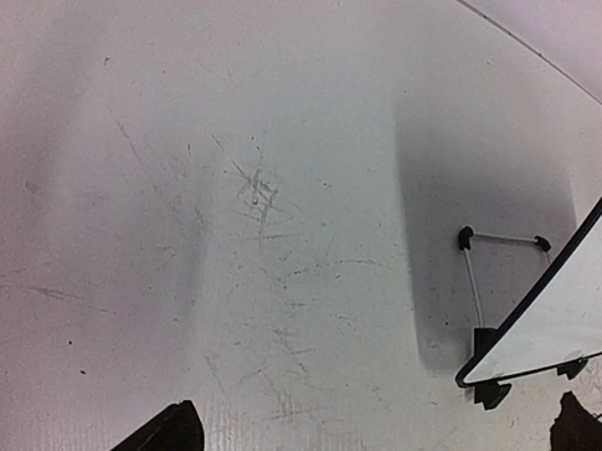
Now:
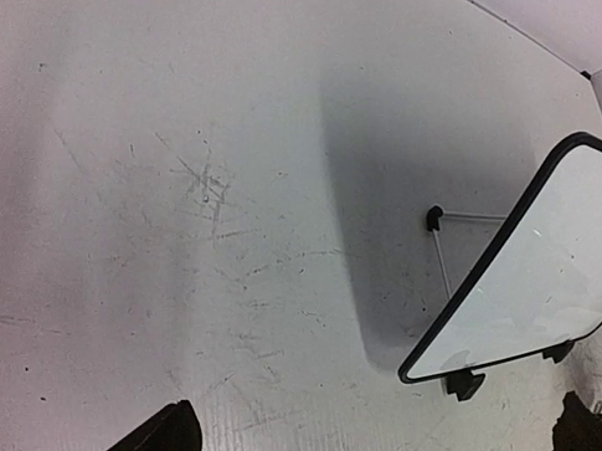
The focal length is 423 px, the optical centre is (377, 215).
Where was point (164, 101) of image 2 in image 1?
[222, 106]
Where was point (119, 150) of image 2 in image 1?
[177, 148]
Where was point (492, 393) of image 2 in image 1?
[503, 409]
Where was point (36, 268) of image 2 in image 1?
[89, 249]
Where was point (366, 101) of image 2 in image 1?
[407, 123]
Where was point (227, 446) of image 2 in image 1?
[254, 434]
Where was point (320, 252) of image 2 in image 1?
[356, 261]
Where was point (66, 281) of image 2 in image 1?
[117, 264]
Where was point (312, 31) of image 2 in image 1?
[361, 53]
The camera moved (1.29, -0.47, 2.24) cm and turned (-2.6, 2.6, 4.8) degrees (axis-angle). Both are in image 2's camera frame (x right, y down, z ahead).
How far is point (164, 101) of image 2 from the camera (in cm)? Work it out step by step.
Match in image 1: (222, 106)
Lens distortion: too large to triangulate
Depth ≈ 26.8 cm
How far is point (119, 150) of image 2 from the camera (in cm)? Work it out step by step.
Match in image 1: (177, 148)
Lens distortion: too large to triangulate
Depth ≈ 24.0 cm
